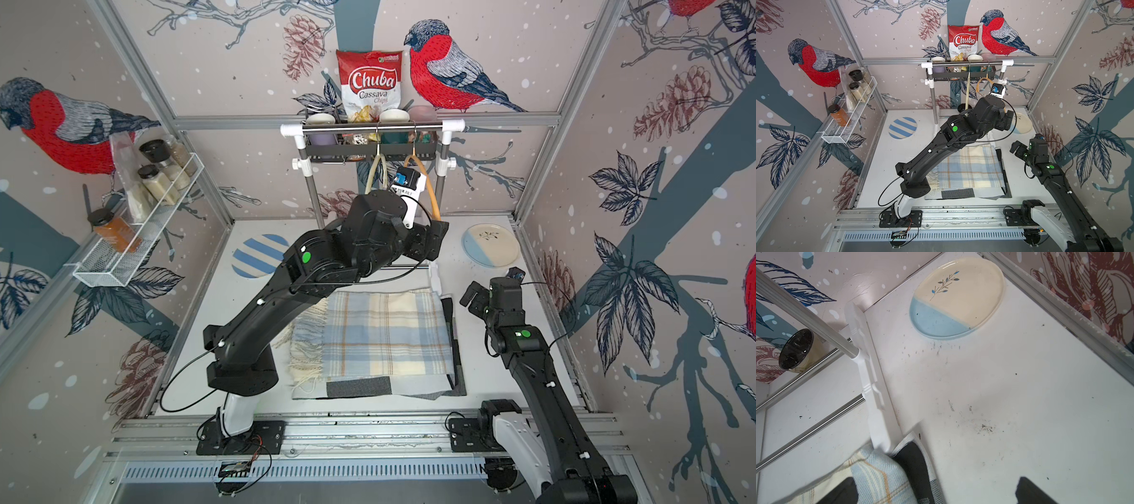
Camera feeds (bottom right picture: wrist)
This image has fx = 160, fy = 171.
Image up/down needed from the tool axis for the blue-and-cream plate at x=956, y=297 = up
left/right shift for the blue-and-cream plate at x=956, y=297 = right: 4.1 cm
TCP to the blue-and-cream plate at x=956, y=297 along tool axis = 33.8 cm
